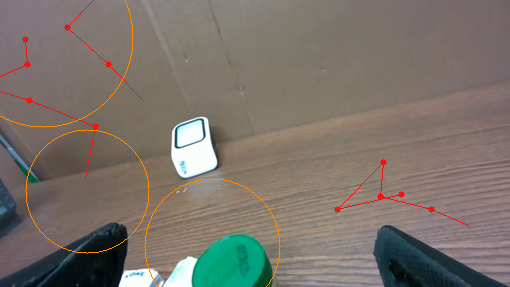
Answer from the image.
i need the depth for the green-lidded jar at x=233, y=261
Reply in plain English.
That's 22cm.

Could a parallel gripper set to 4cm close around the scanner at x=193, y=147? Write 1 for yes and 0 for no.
0

